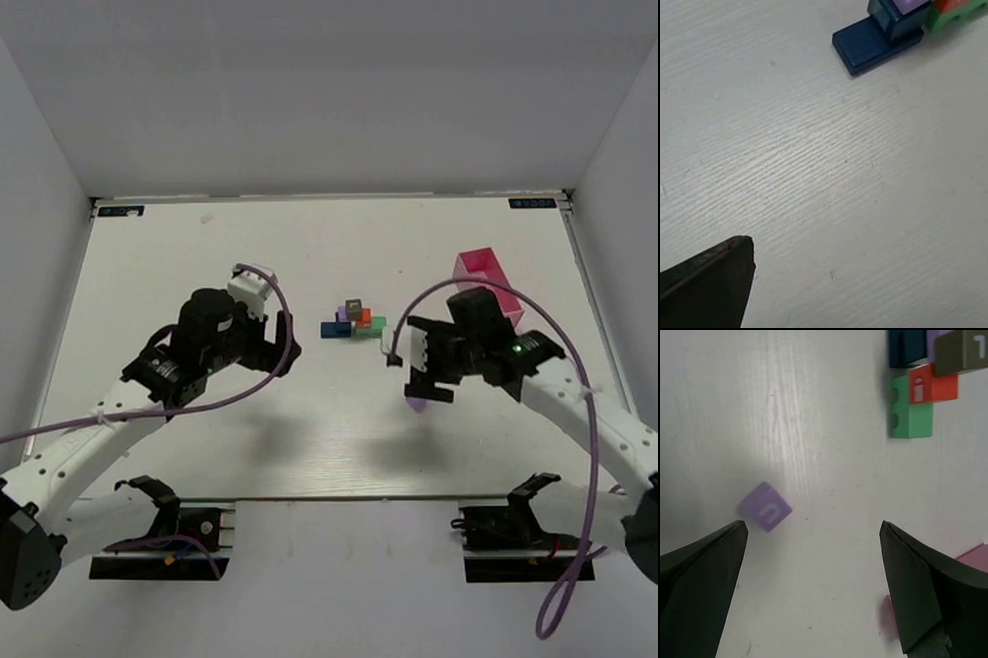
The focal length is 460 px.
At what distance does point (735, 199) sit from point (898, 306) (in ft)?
0.427

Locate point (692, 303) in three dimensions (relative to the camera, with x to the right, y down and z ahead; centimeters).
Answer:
(-3.0, 3.2, 11.0)

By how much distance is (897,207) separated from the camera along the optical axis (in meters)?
0.317

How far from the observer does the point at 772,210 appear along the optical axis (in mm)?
314

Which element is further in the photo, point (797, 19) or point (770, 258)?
point (797, 19)

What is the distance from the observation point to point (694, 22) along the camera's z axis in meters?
0.337

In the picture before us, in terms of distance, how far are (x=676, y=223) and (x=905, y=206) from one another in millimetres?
151

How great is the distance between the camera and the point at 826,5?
344 mm

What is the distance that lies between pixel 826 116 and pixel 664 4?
0.133 m

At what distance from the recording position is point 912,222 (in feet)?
1.036

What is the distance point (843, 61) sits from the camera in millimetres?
336

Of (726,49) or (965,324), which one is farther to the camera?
(726,49)

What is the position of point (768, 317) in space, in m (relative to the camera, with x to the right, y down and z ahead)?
(-0.036, 0.100, 0.300)

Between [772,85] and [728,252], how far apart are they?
0.213m

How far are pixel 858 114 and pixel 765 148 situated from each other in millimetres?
68

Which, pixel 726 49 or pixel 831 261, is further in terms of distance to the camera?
pixel 726 49

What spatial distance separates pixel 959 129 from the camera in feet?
1.084

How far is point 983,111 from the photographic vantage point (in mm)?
334

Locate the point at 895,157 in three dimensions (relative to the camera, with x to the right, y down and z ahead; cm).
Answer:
(5.1, -0.5, 32.4)

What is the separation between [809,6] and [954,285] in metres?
0.224

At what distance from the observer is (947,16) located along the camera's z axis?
0.324 meters
